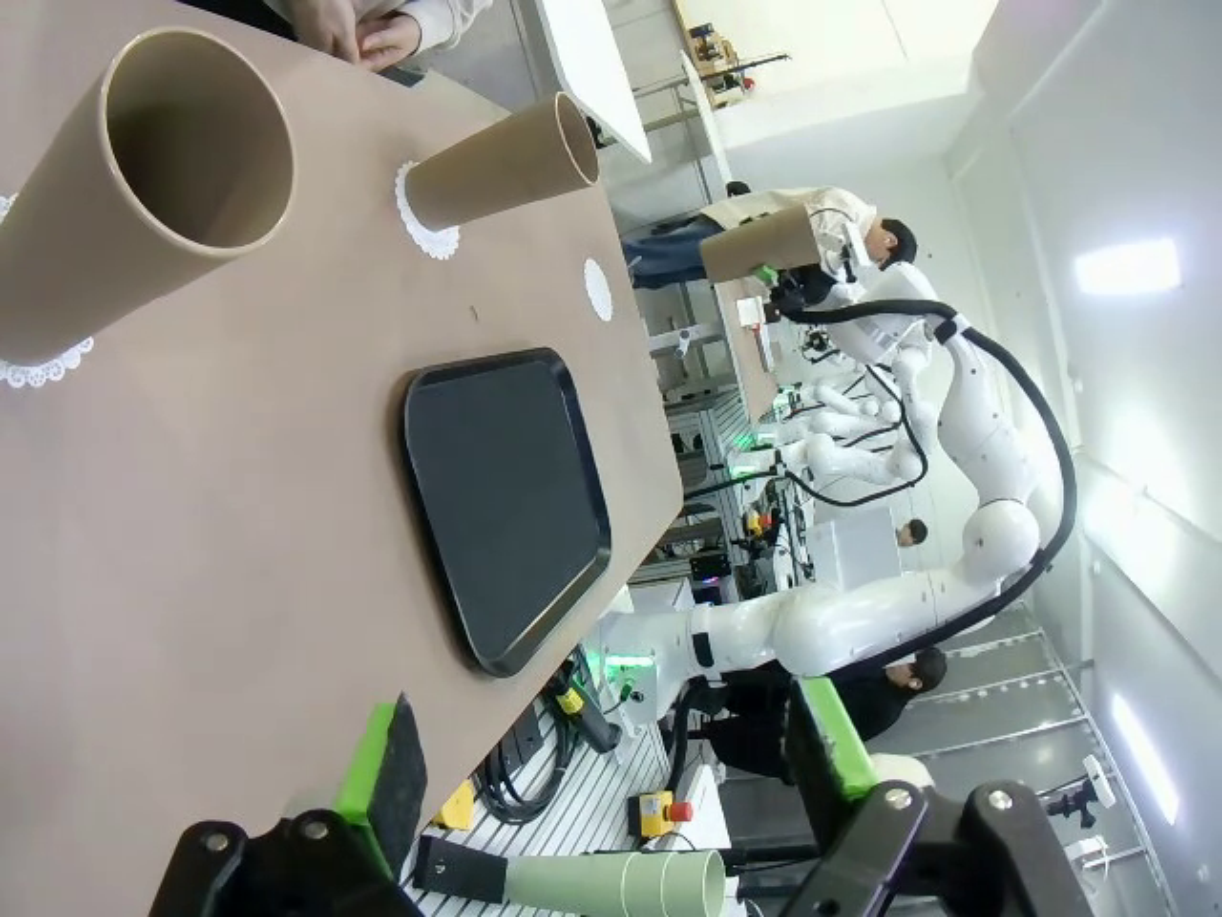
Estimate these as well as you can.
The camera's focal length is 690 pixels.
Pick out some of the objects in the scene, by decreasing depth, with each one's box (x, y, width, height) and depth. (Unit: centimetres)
1. white paper doily: [584, 258, 29, 63], 99.9 cm
2. light green cup: [506, 852, 137, 65], 67.2 cm
3. black tray: [403, 350, 208, 326], 63.9 cm
4. light green cup: [663, 850, 63, 67], 63.3 cm
5. white paper doily: [395, 162, 65, 98], 60.8 cm
6. white paper doily: [0, 195, 94, 193], 24.8 cm

